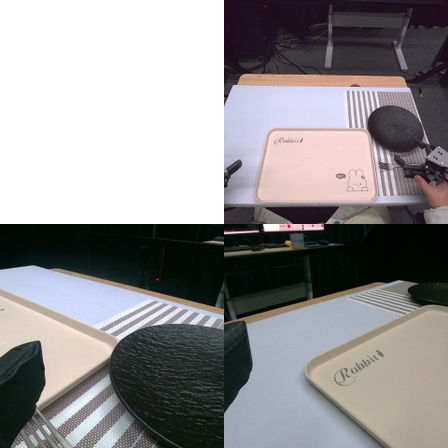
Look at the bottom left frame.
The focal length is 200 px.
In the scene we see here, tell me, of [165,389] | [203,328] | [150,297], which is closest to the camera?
[165,389]

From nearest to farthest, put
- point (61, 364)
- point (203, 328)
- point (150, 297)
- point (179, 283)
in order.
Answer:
point (61, 364)
point (203, 328)
point (150, 297)
point (179, 283)

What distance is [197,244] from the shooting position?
1.12 metres

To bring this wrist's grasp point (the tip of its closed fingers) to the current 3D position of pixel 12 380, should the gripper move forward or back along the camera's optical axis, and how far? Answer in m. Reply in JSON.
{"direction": "back", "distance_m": 0.045}

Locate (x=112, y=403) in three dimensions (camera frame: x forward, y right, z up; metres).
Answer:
(0.193, 0.001, -0.064)

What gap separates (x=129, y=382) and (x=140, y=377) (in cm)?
1.8

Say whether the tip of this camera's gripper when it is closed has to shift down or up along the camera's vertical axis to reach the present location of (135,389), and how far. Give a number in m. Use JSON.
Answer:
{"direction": "down", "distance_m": 0.043}

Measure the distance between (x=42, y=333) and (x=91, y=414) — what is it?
16.3 centimetres

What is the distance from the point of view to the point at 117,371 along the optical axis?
202mm

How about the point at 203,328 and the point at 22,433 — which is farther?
the point at 203,328

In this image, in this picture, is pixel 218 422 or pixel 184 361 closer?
pixel 218 422

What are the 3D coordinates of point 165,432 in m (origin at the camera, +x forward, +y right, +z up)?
(0.146, 0.039, -0.070)

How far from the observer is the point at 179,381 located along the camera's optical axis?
209 mm

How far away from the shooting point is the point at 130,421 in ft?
0.58

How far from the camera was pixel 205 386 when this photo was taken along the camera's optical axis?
8.01 inches

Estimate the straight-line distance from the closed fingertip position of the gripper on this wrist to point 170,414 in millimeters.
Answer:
88

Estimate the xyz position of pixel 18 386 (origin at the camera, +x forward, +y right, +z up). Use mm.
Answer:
(70, -32, -17)

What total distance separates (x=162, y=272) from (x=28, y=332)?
167.8cm

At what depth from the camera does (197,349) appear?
0.857 feet

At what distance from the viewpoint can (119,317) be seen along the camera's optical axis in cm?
37.0

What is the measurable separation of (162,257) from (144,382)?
1724 millimetres

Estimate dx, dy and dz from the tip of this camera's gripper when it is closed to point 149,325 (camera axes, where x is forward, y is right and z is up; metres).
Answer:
(0.232, 0.051, 0.025)

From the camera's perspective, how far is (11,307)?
380mm

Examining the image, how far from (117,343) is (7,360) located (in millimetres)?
175

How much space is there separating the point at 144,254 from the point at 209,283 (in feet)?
2.02

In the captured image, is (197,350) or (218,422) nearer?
(218,422)

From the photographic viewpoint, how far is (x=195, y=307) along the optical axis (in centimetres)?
44.5
